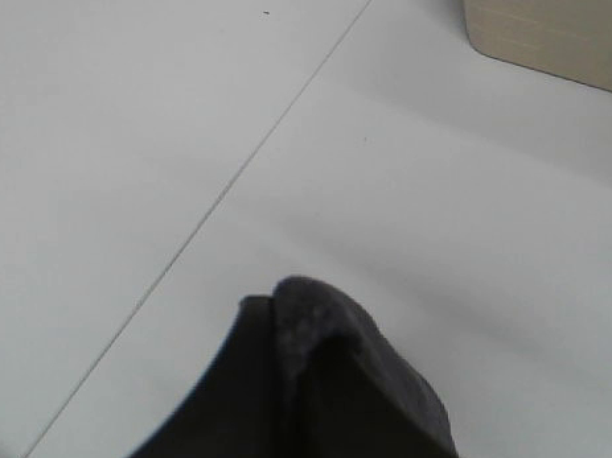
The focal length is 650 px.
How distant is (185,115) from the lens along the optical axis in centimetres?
64.8

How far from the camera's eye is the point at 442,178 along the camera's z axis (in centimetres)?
56.0

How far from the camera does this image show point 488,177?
0.55 metres

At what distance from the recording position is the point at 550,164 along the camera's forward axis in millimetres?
544

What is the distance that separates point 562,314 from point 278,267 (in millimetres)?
223

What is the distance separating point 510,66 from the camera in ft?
1.93

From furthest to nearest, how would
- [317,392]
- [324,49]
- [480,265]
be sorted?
[324,49] → [480,265] → [317,392]

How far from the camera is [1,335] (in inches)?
23.47

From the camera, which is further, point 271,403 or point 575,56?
point 575,56

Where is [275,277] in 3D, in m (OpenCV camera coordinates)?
(-0.026, 0.041, 0.560)

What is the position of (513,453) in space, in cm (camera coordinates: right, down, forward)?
(14.1, 15.2, 47.1)

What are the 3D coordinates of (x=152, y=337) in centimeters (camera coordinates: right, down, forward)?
(-13.1, 9.2, 56.4)

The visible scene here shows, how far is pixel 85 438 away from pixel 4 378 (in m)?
0.10

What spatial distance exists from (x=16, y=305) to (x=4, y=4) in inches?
15.92

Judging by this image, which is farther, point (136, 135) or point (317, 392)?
point (136, 135)

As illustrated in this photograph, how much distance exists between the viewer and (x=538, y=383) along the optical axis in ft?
1.59

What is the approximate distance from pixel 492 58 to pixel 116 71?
389 mm

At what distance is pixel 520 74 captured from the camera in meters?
0.58

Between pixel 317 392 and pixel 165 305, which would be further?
pixel 165 305

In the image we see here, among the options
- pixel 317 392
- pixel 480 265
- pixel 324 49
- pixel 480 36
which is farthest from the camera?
pixel 324 49

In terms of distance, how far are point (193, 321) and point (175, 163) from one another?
6.32 inches

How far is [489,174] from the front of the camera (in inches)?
21.76

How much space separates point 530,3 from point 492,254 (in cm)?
19.8
